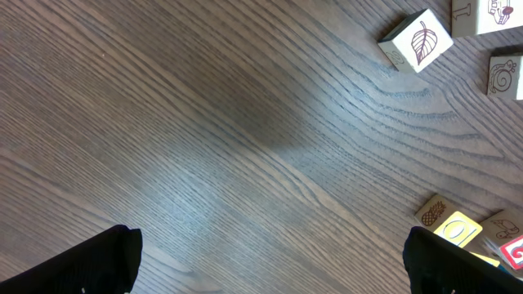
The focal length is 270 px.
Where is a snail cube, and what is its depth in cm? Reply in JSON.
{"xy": [505, 77], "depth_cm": 19.1}
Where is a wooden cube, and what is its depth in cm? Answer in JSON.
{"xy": [413, 45], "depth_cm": 17.8}
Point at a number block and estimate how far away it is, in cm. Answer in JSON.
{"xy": [503, 228], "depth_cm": 22.9}
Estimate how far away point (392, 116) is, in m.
0.224
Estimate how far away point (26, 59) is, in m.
0.228
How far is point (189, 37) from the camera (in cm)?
21.5
